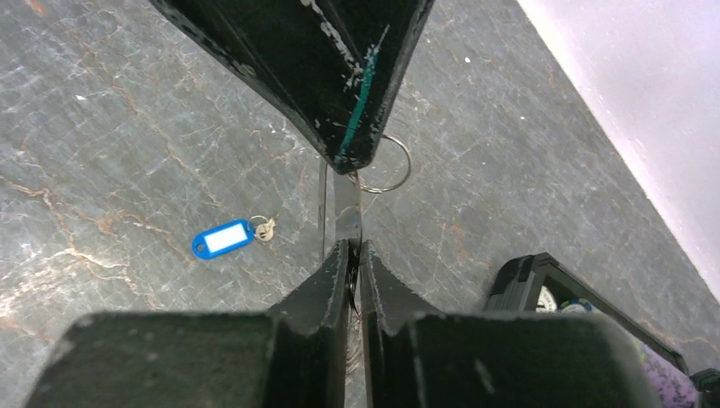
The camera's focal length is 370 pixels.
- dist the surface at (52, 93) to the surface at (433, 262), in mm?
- Roughly 348 mm
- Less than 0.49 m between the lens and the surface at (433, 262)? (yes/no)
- Yes
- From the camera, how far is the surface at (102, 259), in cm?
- Roughly 26.3 cm
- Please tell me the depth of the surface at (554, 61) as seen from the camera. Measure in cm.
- Roughly 50.3 cm
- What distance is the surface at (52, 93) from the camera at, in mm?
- Roughly 283 mm
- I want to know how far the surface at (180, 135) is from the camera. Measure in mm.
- Roughly 306 mm
